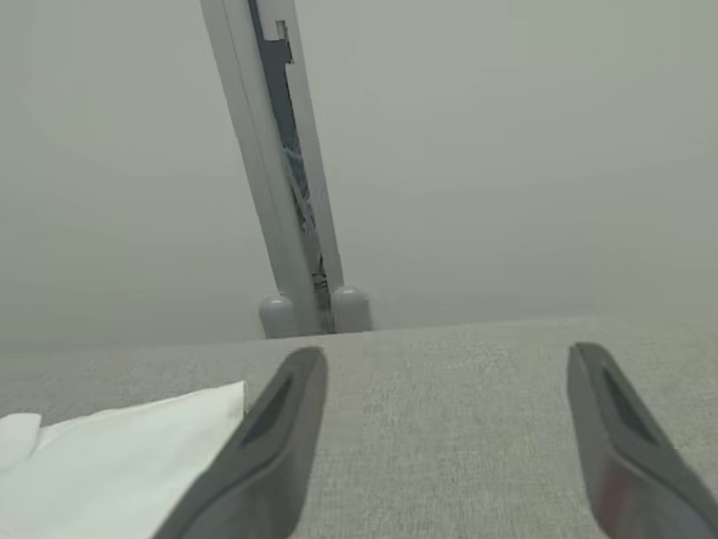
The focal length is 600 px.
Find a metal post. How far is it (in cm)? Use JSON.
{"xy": [258, 93], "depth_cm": 53.5}
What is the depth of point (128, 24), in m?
0.491
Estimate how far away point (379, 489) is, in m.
0.240
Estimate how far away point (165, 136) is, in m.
0.542
